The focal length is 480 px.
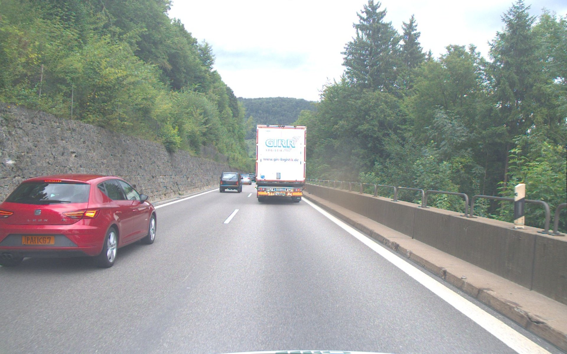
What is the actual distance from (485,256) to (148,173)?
779 inches

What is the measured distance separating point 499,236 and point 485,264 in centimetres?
65

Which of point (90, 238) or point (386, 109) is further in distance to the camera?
point (386, 109)

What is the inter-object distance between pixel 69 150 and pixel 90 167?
1.44m

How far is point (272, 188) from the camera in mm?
24082

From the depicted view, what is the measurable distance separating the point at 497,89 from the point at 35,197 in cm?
2636

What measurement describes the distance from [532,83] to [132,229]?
23794 mm

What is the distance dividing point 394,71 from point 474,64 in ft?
72.0

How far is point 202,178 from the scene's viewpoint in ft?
143

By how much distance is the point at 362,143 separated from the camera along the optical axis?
4945 centimetres

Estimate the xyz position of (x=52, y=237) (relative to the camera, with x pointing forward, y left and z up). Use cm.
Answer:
(602, 298, -76)

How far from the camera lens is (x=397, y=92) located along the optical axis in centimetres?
5287

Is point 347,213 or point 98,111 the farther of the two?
point 98,111

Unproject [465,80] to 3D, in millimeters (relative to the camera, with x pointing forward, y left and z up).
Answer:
(32853, -12239, 6143)

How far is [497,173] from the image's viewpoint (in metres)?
26.5

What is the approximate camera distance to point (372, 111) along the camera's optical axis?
4695 centimetres

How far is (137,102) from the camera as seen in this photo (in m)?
24.8

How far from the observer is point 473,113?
31150 millimetres

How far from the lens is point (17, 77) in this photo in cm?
1299

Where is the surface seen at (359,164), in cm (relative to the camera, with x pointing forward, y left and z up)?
(4682, -697, 91)

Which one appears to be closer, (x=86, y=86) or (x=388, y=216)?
(x=388, y=216)

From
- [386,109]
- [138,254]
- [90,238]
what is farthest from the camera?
[386,109]

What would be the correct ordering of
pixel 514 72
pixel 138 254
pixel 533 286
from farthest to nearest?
pixel 514 72 > pixel 138 254 > pixel 533 286
